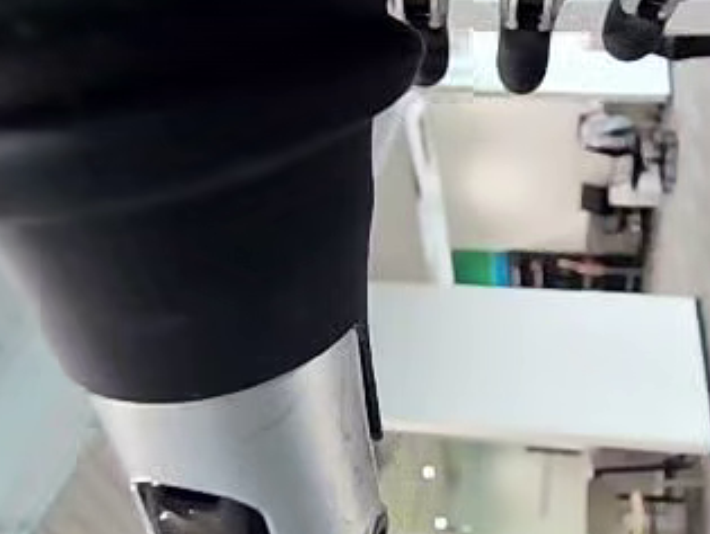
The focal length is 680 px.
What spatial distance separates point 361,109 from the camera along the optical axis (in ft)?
0.227

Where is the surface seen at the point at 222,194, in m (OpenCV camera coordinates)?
(-0.012, -0.007, 0.066)

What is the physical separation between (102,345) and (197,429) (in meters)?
0.013

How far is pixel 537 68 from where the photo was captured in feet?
0.580

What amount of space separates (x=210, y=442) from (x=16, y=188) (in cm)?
3.3

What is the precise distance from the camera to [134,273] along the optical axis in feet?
0.228

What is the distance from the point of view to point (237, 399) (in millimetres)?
77

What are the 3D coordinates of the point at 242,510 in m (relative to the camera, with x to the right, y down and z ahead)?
(-0.013, 0.028, 0.082)

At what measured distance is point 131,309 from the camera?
0.236 feet

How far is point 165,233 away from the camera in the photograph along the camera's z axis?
67 mm

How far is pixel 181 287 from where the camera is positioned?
70 millimetres

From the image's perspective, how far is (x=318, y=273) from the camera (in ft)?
0.245

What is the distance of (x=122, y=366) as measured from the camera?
7.6 cm

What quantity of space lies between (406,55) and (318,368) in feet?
0.118

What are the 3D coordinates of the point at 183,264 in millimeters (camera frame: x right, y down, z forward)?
(-16, 0, 69)
